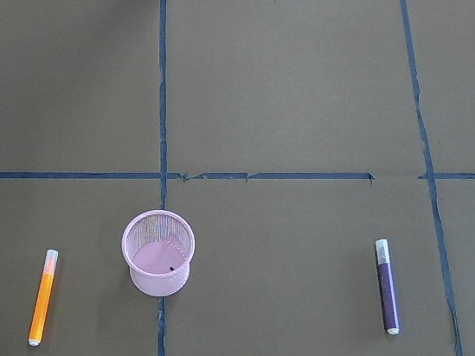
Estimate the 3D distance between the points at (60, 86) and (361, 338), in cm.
58.7
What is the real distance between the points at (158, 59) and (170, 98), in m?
0.081
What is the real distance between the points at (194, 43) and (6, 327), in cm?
53.5
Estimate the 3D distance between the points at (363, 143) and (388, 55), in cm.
17.2
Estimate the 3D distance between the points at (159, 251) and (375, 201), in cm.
32.5
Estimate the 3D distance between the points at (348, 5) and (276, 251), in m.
0.468
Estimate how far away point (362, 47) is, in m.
0.982
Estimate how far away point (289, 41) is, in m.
0.984
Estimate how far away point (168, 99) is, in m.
0.942
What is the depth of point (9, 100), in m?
0.939
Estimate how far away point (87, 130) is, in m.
0.926
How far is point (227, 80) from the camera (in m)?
0.960
